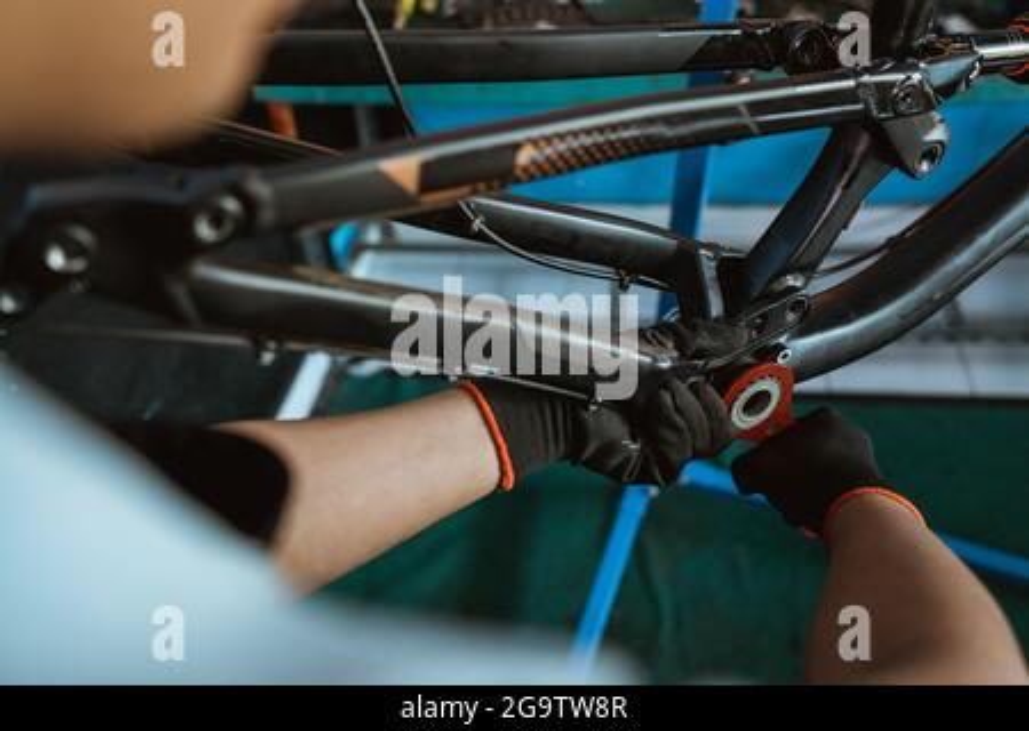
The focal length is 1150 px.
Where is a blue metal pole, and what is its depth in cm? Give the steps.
Location: (609, 576)
Opposite edges: (577, 672), (639, 485)
Size in the image = √((639 - 577)² + (672 - 485)²) = 197 px
Actual size ≈ 19.4 cm
Depth = focal length × actual size / size in the image = 1150 × 19.4 / 197 = 113.2 cm
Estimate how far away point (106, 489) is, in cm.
101.8
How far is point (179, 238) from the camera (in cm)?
53.9
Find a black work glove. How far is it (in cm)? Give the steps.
Location: (613, 426)
Opposite edges: (499, 444), (721, 400)
Size in the image = √((721 - 499)² + (444 - 400)²) = 226 px
Actual size ≈ 14.5 cm
Depth = focal length × actual size / size in the image = 1150 × 14.5 / 226 = 73.8 cm
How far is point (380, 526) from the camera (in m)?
0.70
